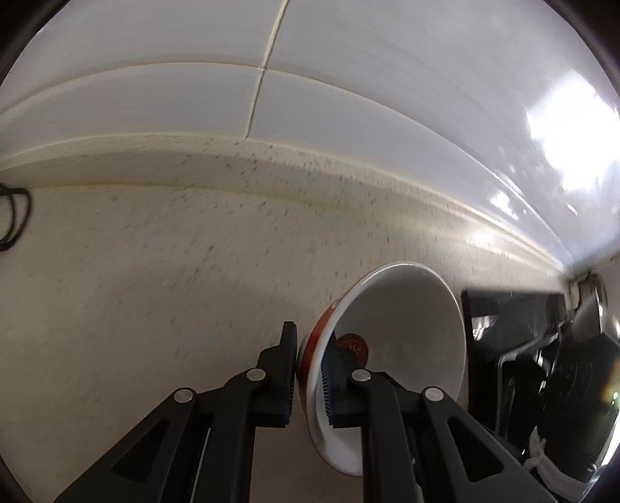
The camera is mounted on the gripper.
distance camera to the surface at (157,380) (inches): 4.4
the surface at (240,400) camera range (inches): 2.5
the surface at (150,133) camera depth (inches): 4.9
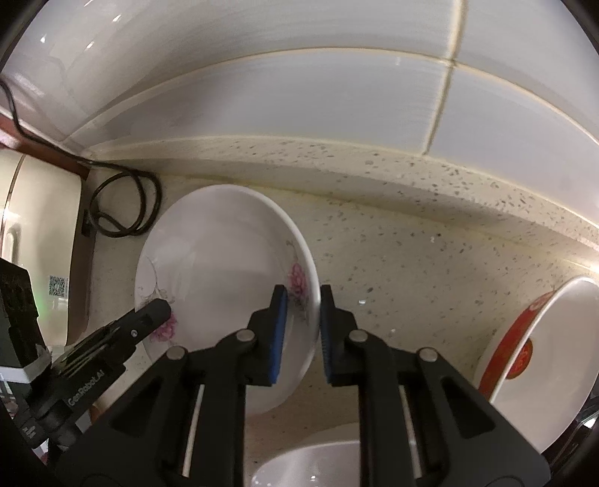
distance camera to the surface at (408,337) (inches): 4.3
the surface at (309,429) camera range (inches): 4.3
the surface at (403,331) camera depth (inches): 4.4
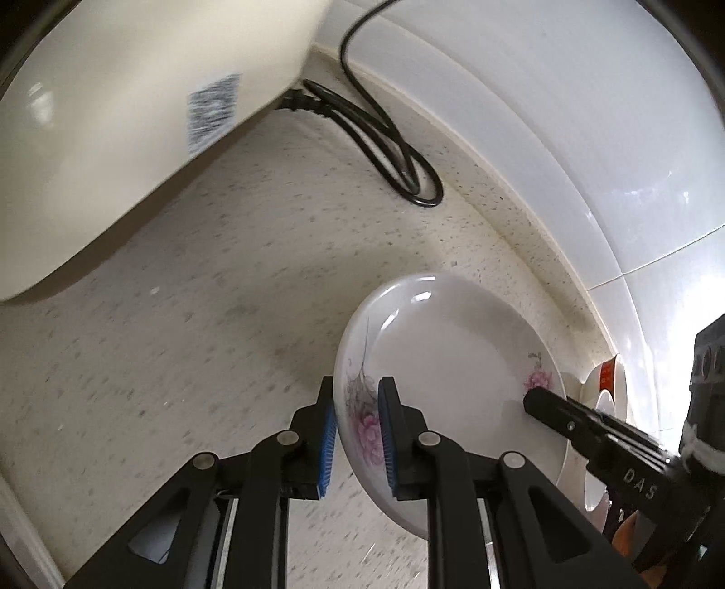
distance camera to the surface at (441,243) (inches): 7.1
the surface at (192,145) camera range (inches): 2.6
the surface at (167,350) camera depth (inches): 3.6
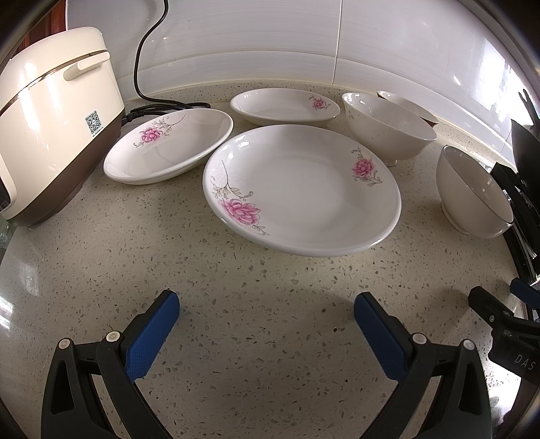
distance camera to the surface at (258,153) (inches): 7.2
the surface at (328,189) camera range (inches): 6.6
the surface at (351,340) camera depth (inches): 4.0
